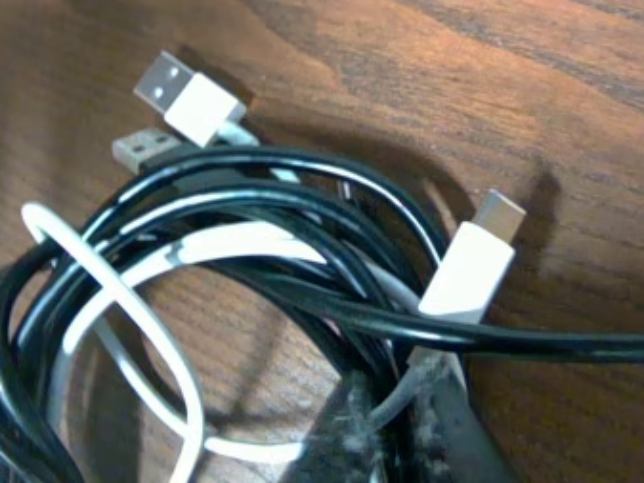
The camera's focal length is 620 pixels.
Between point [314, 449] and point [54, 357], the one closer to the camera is point [314, 449].
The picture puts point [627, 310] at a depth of 10.6 cm.
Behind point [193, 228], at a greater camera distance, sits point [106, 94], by 4.4 cm.
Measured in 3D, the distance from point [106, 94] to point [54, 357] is 6.8 cm.
